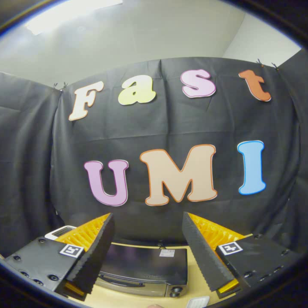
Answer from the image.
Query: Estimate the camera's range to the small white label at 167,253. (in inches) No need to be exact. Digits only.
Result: 17
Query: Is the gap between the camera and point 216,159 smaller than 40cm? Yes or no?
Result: No.
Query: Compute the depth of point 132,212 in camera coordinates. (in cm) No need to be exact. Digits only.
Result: 70
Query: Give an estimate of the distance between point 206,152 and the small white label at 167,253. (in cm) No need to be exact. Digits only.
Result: 55
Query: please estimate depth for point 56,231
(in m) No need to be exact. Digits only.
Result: 0.50
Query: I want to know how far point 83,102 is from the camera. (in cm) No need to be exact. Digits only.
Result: 82
